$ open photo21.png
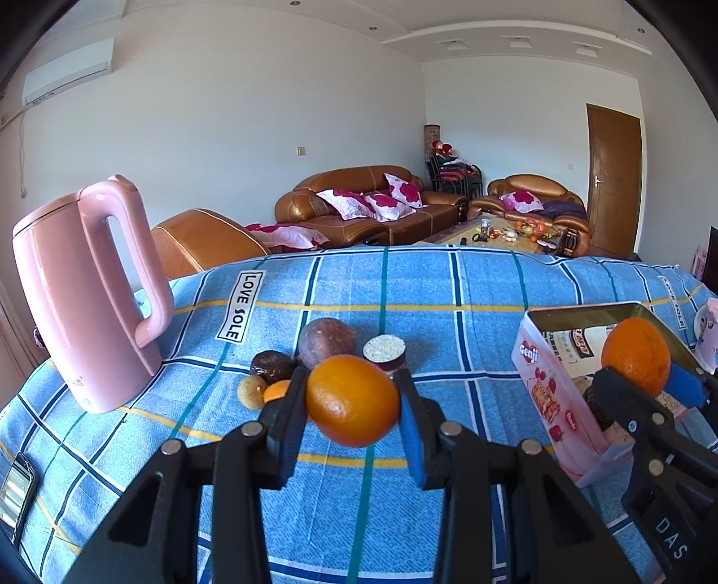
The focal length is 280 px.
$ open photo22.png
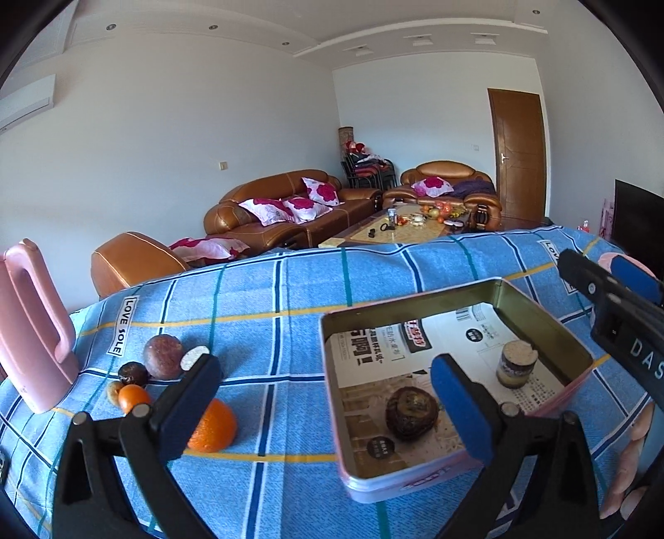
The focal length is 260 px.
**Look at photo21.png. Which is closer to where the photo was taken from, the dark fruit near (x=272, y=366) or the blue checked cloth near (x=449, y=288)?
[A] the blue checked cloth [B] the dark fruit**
[B] the dark fruit

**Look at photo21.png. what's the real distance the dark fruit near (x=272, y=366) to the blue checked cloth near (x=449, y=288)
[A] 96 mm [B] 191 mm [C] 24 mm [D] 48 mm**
[B] 191 mm

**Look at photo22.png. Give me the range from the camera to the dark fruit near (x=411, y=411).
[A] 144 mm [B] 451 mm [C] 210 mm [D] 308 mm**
[A] 144 mm

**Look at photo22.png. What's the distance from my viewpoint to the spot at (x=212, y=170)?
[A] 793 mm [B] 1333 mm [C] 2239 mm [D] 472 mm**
[C] 2239 mm

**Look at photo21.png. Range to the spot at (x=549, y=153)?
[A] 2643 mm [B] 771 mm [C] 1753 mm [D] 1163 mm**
[A] 2643 mm

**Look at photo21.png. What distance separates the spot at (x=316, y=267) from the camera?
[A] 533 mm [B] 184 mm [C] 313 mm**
[C] 313 mm

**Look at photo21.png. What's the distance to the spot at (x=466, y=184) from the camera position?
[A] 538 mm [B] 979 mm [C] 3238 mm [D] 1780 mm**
[C] 3238 mm

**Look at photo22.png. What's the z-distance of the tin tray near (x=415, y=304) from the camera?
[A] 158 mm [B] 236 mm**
[B] 236 mm

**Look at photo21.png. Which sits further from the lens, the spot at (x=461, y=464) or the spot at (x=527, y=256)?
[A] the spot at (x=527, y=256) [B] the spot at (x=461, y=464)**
[A] the spot at (x=527, y=256)

